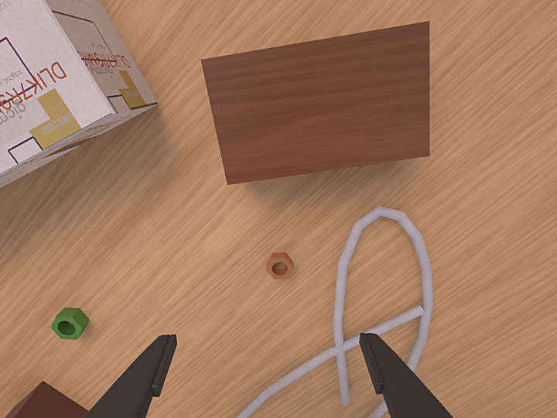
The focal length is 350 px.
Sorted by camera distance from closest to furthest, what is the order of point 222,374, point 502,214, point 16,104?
point 16,104 < point 502,214 < point 222,374

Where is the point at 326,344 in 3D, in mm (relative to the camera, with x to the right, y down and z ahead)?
(29, 82, 215)

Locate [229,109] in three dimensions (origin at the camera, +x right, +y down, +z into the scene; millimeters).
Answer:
(-19, -38, 137)

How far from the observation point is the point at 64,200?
185 mm

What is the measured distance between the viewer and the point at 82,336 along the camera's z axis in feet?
0.710

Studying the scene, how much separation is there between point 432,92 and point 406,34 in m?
0.045

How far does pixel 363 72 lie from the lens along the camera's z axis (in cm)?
13.1

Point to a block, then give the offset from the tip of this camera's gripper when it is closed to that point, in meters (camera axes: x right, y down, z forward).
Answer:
[322,104], offset (0.021, -0.091, -0.005)

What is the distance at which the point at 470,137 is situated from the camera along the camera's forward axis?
17.0cm

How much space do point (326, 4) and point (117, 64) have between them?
0.090 m

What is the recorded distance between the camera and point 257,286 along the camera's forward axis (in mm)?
202

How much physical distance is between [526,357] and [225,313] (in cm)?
18.6

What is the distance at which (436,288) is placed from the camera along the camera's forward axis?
0.656ft

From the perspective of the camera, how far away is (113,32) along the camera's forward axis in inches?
5.93

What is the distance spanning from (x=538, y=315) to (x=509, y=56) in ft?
0.481

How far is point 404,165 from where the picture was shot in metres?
0.175

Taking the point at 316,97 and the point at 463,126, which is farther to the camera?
the point at 463,126

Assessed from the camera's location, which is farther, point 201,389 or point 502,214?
point 201,389

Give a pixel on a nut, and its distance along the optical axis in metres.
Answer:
(278,272), 0.194 metres
